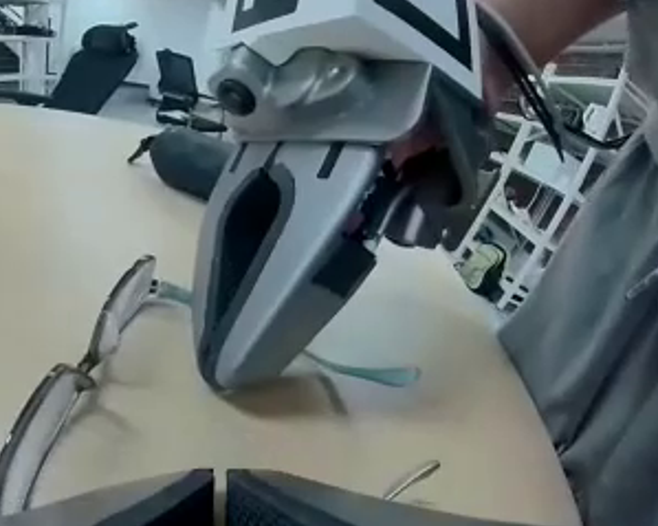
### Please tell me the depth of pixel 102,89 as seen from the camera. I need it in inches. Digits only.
43

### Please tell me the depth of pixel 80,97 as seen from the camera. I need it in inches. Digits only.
43

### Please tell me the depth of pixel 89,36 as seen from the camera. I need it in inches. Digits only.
45

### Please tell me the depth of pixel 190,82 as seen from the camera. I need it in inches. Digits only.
107

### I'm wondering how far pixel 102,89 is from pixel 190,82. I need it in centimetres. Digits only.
190

